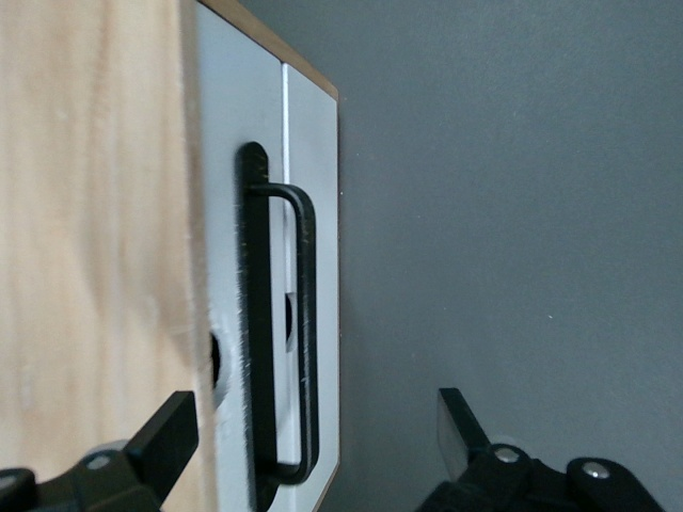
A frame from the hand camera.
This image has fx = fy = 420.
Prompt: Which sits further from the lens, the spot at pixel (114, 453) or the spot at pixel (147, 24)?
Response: The spot at pixel (147, 24).

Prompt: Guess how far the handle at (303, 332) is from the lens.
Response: 219 mm.

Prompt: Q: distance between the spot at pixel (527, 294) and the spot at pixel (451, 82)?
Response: 181 mm.

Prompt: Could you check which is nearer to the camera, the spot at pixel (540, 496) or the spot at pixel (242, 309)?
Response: The spot at pixel (540, 496).

